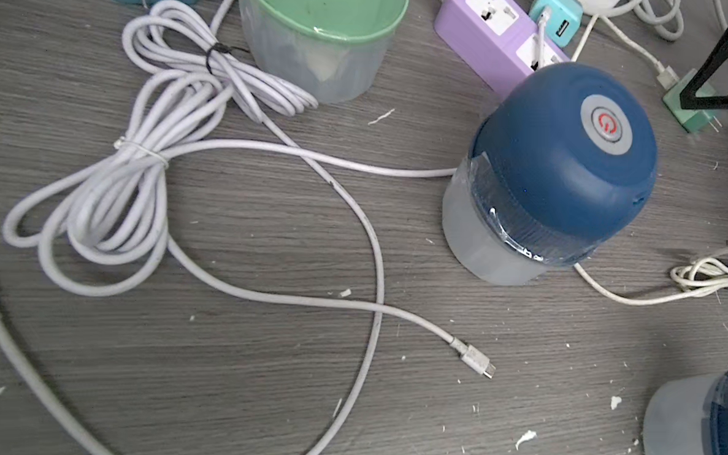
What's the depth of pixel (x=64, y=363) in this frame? 20.5 cm
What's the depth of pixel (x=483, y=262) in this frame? 23.1 cm
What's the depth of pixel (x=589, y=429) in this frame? 23.0 cm
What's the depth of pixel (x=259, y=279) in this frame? 23.2 cm
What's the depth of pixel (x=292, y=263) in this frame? 23.8 cm
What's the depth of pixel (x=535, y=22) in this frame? 33.2 cm
